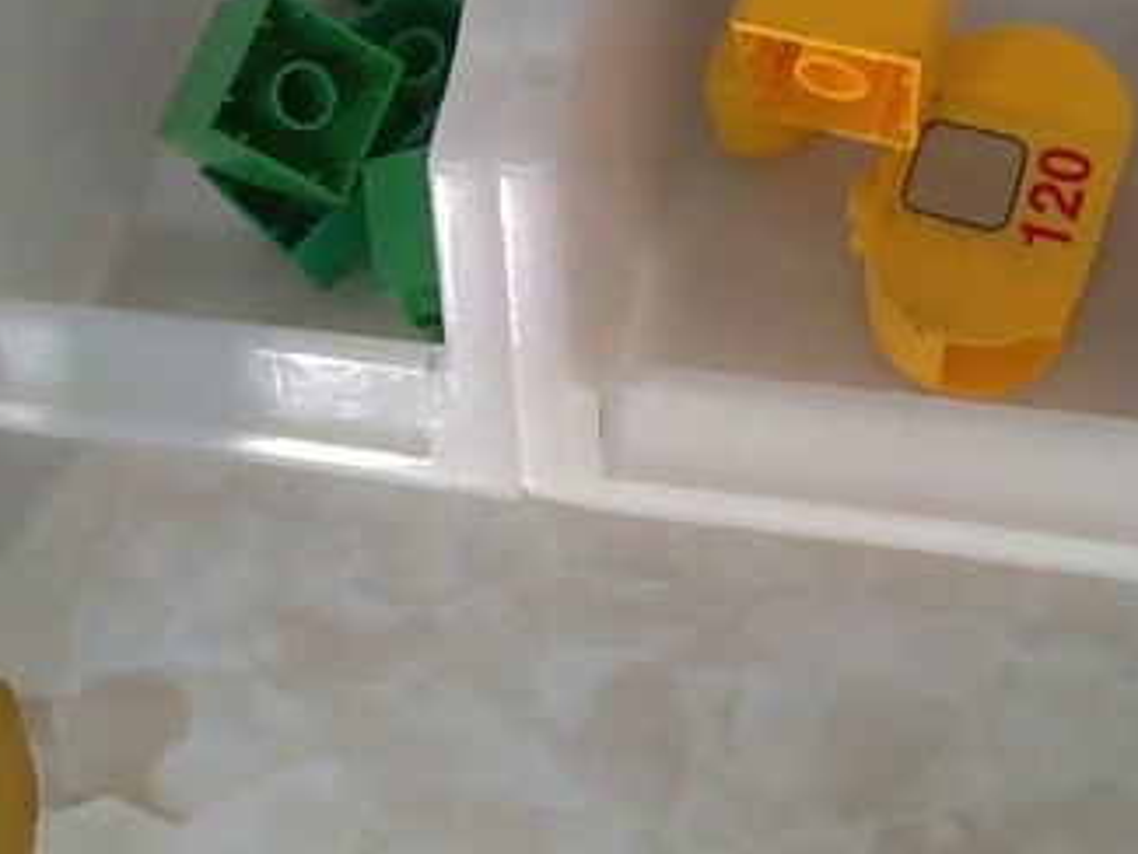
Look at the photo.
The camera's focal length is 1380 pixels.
Should the operator aim the camera further left or right to push the green brick @ (281, 99) out of the frame sooner? Answer: Right.
Turning the camera which way, right or left, would fail to move the green brick @ (281, 99) toward the centre of the frame? Answer: Right.
